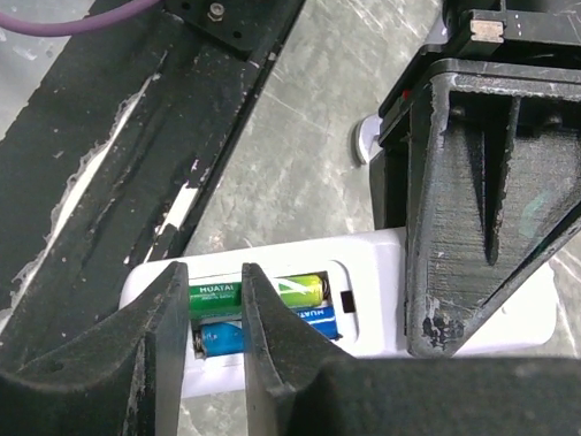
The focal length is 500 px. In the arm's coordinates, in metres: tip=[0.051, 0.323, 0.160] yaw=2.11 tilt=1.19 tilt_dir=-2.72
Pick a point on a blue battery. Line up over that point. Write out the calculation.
Blue battery: pixel (218, 335)
Where the gripper would land: (210, 277)
Gap right in the image ≈ 0.004 m
Gap up in the image ≈ -0.017 m
Image right, in the arm's axes = (cos(yaw), sin(yaw)) = (cos(2.11), sin(2.11)) = (-0.513, 0.858)
Image up, in the arm's axes = (-sin(yaw), cos(yaw)) = (-0.858, -0.513)
Move = gap right × image right + gap up × image up = 0.004 × (-0.513, 0.858) + (-0.017) × (-0.858, -0.513) = (0.013, 0.012) m
Target = tip + move = (0.051, 0.323) + (0.013, 0.012) = (0.064, 0.335) m
Distance to move = √(0.013² + 0.012²) = 0.018 m
Lined up already (within 0.02 m)? 0.018 < 0.02, so yes
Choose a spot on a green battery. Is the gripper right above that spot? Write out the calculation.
Green battery: pixel (303, 290)
Where the gripper would land: (210, 277)
Gap right in the image ≈ 0.028 m
Gap up in the image ≈ -0.004 m
Image right, in the arm's axes = (cos(yaw), sin(yaw)) = (cos(2.11), sin(2.11)) = (-0.513, 0.858)
Image up, in the arm's axes = (-sin(yaw), cos(yaw)) = (-0.858, -0.513)
Move = gap right × image right + gap up × image up = 0.028 × (-0.513, 0.858) + (-0.004) × (-0.858, -0.513) = (-0.011, 0.026) m
Target = tip + move = (0.051, 0.323) + (-0.011, 0.026) = (0.040, 0.349) m
Distance to move = √((-0.011)² + 0.026²) = 0.028 m
Lined up (within 0.02 m)? 0.028 ≥ 0.02, so no
